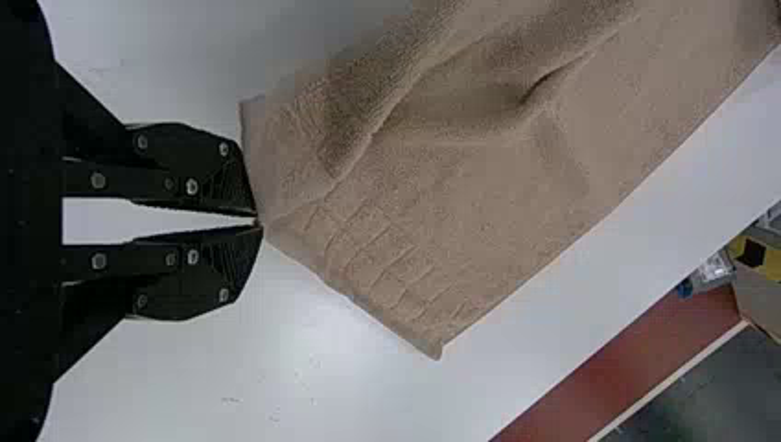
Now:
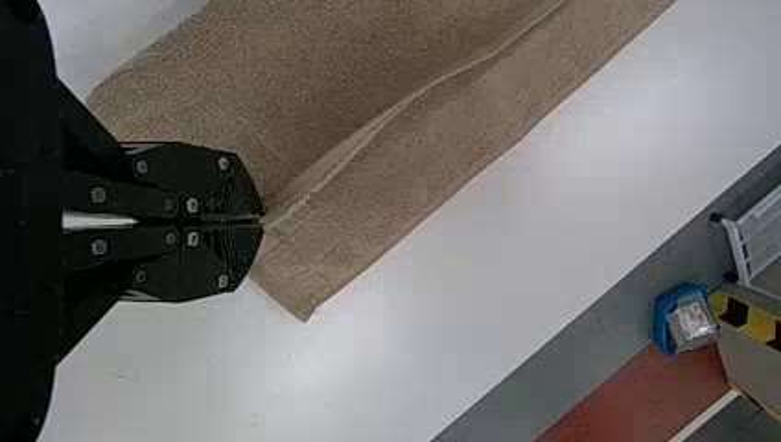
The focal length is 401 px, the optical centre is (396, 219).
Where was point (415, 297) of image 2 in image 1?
[495, 336]
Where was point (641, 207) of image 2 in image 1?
[687, 238]
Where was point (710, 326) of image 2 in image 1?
[725, 269]
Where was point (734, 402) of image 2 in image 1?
[743, 330]
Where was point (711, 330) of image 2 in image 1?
[727, 272]
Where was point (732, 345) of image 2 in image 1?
[746, 285]
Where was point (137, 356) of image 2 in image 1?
[286, 408]
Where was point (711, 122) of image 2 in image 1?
[757, 160]
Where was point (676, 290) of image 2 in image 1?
hidden
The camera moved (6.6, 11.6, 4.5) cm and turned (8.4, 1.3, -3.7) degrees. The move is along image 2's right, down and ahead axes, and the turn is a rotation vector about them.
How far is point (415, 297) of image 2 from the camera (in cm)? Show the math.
Match in image 1: (495, 336)
Lens distortion: small
Corrected for the turn = (495, 336) rotated by (-8.4, -1.3, 3.7) degrees = (481, 409)
Disparity in y = 409 − 297 = 112 px
Pixels from centre = 409 − 219 = 190 px
Depth = (focal length × move down − pixels from centre × move ahead) / disparity = (401 × 11.6 − 190 × 4.5) / 112 = (4651.6 − 855) / 112 = 3796.6 / 112 = 33.9 cm
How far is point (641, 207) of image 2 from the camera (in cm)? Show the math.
Match in image 1: (687, 238)
Lens distortion: small
Corrected for the turn = (687, 238) rotated by (-8.4, -1.3, 3.7) degrees = (676, 316)
Disparity in y = 316 − 207 = 109 px
Pixels from centre = 316 − 219 = 97 px
Depth = (focal length × move down − pixels from centre × move ahead) / disparity = (401 × 11.6 − 97 × 4.5) / 109 = (4651.6 − 436.5) / 109 = 4215.1 / 109 = 38.7 cm
